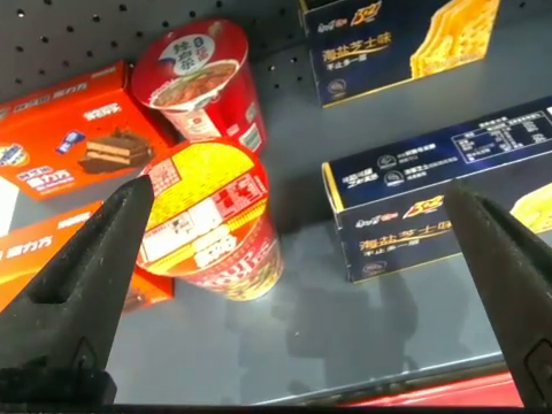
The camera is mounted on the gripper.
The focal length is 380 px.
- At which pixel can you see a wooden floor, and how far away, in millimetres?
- wooden floor not found
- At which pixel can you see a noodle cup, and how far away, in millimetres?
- x=217, y=219, 216 millimeters
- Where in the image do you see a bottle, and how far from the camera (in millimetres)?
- can't see any bottle
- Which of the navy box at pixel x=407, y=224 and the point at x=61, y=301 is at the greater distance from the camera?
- the navy box at pixel x=407, y=224
